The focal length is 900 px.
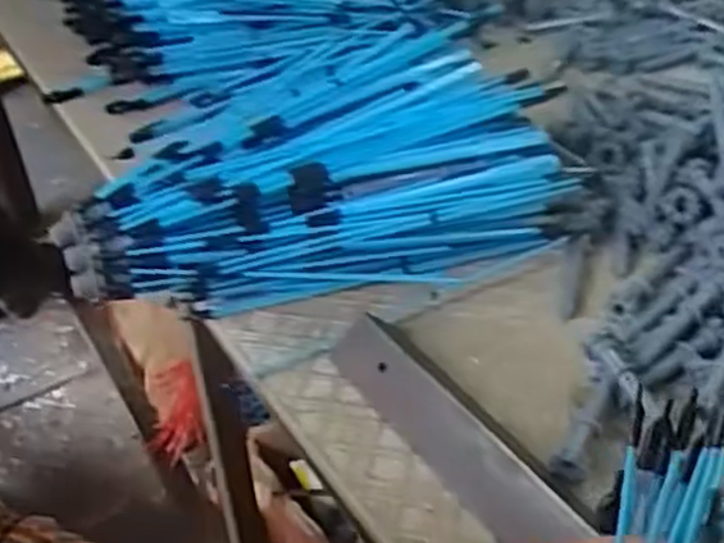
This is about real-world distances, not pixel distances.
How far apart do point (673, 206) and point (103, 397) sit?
1.198 metres

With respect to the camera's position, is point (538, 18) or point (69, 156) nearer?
point (538, 18)

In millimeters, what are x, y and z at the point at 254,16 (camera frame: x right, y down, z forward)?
(-96, -228, 812)

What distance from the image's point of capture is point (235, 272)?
557 mm

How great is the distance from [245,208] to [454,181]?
130 mm

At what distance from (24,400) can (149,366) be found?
26.9 centimetres

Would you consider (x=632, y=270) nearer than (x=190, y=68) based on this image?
Yes

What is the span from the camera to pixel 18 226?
148.0cm

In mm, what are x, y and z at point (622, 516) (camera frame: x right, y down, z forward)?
(75, 71, 257)

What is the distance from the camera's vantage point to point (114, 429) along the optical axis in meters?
1.523

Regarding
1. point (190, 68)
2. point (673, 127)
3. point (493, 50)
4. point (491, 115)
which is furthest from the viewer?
point (493, 50)

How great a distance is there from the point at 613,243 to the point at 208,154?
10.88 inches

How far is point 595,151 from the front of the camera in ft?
2.246

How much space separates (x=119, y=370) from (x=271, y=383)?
0.997 metres

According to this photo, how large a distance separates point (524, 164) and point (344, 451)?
22.1cm

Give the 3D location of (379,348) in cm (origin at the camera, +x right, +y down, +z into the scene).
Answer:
(1.0, 4.5, 51.7)

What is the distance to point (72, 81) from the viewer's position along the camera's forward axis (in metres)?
0.836

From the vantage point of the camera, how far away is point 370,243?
575 mm

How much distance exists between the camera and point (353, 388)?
51.4cm

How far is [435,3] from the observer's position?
0.852 meters

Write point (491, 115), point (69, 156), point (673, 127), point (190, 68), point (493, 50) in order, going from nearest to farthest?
point (491, 115) < point (673, 127) < point (190, 68) < point (493, 50) < point (69, 156)

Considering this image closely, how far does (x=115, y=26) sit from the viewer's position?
0.802 meters

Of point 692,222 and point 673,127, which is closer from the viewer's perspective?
point 692,222
